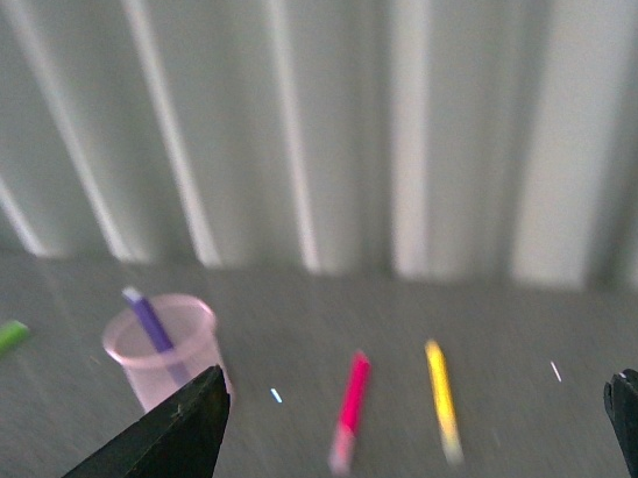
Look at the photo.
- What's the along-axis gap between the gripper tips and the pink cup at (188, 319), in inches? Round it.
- 11 in
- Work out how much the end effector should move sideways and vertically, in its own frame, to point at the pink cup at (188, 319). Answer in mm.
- Left: 182 mm, then down: 182 mm
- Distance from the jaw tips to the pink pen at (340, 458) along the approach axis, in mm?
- 192 mm
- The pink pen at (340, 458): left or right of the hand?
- Left
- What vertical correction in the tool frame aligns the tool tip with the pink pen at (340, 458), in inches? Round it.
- Down: 11 in
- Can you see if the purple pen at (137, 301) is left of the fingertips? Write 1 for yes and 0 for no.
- 1
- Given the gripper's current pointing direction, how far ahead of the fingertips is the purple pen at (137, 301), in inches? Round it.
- 10 in
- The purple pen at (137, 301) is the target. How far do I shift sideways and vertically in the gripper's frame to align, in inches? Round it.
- Left: 8 in, then down: 6 in
